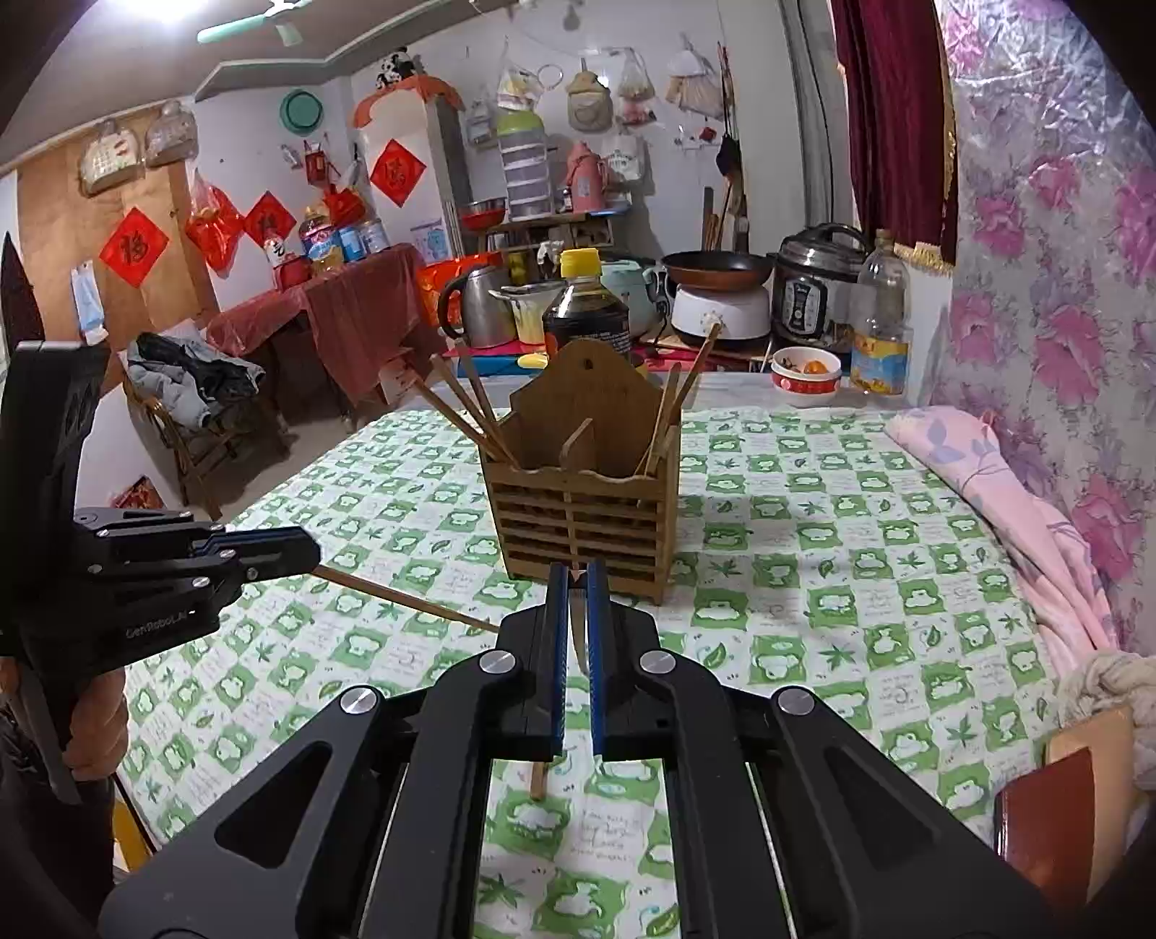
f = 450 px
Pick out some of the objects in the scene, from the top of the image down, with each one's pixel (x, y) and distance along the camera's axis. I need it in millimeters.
1. pink thermos: [587, 173]; 1794 mm
2. black electric pressure cooker: [817, 269]; 741 mm
3. brown frying pan: [725, 271]; 778 mm
4. stainless steel kettle: [488, 321]; 1122 mm
5. clear plastic oil bottle: [880, 360]; 578 mm
6. red white bowl: [799, 388]; 618 mm

